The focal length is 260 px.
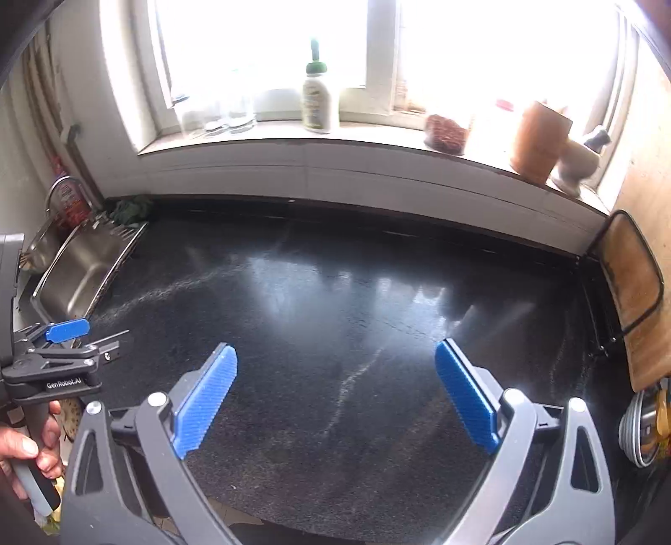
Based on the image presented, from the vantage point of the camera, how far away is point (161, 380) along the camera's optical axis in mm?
309

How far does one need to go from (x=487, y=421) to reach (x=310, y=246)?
43.1cm

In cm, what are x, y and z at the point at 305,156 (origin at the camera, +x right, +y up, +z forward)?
(-5.6, 20.7, 41.5)

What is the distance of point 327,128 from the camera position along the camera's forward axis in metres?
0.382

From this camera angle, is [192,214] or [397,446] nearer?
[397,446]

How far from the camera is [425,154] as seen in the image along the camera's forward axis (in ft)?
1.196

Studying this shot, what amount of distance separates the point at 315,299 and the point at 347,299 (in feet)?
0.166

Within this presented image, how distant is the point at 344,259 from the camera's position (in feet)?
1.481

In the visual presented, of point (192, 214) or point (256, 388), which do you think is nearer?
point (256, 388)

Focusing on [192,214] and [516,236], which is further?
[192,214]

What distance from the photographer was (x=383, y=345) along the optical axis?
0.354m

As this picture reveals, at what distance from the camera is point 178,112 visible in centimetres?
38.6

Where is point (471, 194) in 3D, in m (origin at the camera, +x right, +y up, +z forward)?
(0.237, 0.142, 0.397)

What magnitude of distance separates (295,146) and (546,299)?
560 mm

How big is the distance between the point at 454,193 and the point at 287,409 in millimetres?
432

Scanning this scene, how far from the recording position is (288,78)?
1.241 ft

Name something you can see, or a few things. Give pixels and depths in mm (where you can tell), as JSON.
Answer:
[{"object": "white bottle", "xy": [319, 100], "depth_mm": 342}, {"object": "clay pot", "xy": [538, 142], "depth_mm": 275}, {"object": "cutting board", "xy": [633, 293]}]

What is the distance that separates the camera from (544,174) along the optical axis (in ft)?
1.025
